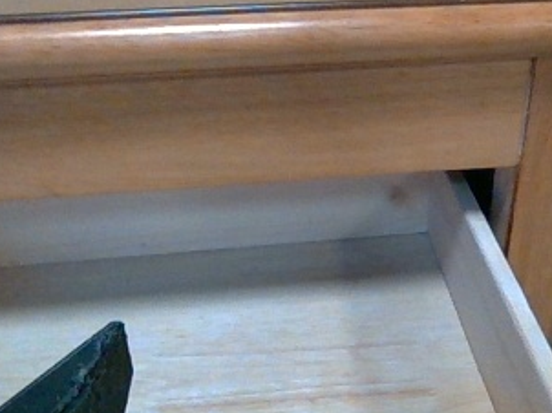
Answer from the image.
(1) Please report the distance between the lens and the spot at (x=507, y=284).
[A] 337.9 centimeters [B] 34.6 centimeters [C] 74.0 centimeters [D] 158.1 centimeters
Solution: [B]
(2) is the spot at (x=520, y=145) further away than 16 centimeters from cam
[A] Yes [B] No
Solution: [A]
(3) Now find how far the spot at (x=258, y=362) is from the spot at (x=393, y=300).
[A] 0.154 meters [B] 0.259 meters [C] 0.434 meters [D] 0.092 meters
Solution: [D]
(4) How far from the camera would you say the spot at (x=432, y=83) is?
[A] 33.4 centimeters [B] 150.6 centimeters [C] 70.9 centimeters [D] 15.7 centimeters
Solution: [A]
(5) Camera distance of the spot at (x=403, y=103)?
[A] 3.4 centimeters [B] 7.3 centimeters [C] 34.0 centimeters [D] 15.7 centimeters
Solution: [C]
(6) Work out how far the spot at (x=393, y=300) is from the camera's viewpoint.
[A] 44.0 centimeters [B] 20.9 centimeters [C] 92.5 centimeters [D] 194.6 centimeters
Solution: [A]
